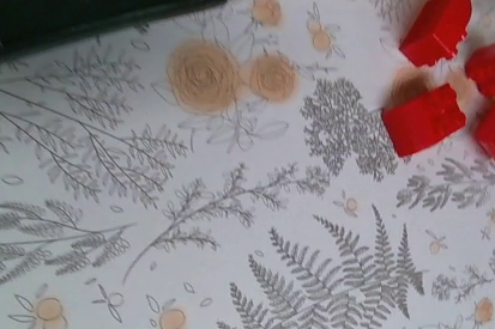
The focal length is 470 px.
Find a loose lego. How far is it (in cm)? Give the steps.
Position in the image: (424, 120)
Edges: (389, 136), (459, 106)
Apparent size = √((459 − 389)² + (136 − 106)²) = 76 px
Real size ≈ 5.0 cm
Depth = focal length × real size ÷ apparent size = 470 × 5.0 ÷ 76 = 30.9 cm
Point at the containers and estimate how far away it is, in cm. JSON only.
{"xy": [70, 1], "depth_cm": 18.7}
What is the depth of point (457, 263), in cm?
32.5
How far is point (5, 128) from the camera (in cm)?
21.0
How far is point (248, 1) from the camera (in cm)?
26.7
